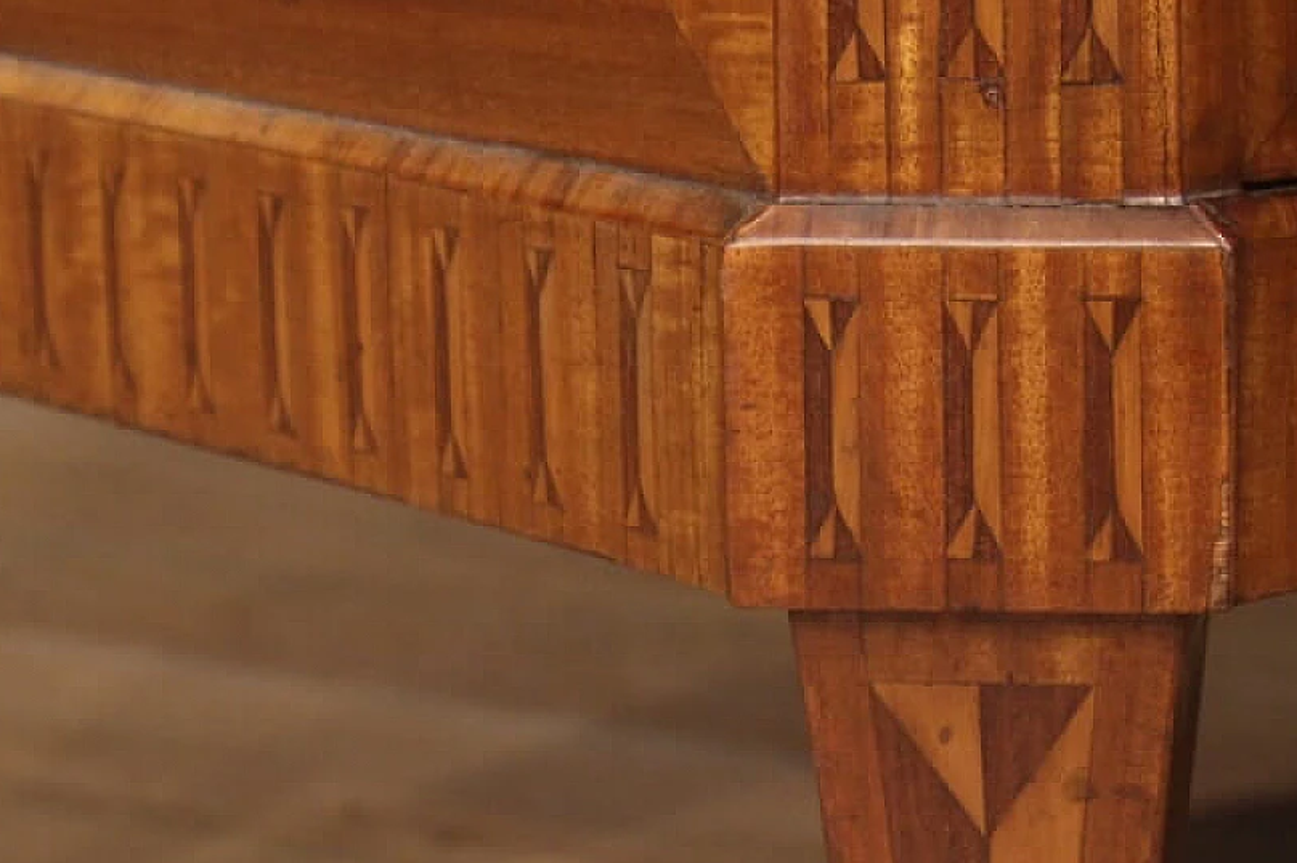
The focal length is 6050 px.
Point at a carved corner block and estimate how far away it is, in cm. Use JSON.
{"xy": [979, 408], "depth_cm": 97.9}
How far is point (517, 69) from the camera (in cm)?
103.9
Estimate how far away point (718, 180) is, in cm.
99.9
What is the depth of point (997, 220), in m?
0.973
